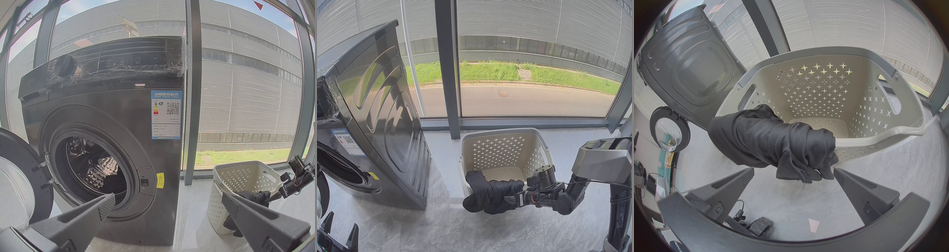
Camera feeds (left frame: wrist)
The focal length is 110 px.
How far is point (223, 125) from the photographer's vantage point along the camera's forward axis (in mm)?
891

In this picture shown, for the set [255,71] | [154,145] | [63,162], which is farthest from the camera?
[255,71]

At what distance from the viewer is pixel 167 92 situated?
243mm

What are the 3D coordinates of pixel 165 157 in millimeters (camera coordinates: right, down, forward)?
(20, 76, 277)

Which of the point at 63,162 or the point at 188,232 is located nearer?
the point at 63,162

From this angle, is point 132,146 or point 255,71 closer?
point 132,146

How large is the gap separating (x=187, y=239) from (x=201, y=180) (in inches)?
22.61

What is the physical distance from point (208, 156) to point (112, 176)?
0.835m

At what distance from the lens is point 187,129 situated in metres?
0.830

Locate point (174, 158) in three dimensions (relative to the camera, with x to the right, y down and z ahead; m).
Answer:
(0.042, 0.079, 0.276)

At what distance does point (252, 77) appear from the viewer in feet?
2.517

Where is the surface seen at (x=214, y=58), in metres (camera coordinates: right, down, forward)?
(0.430, -0.537, 0.761)

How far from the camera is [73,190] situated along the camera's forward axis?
0.362 m

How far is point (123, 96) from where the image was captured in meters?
0.250

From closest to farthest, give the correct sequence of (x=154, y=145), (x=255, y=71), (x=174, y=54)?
(x=174, y=54) → (x=154, y=145) → (x=255, y=71)

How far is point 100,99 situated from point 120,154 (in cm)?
14.8

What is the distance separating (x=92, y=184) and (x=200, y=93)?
81.4 cm

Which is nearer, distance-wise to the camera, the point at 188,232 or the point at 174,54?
the point at 174,54

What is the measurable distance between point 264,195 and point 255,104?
2.702ft

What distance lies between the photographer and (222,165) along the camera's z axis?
0.563 m

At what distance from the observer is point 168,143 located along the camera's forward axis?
0.268m

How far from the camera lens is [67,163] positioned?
0.395 m

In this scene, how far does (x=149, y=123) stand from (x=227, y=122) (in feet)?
2.861
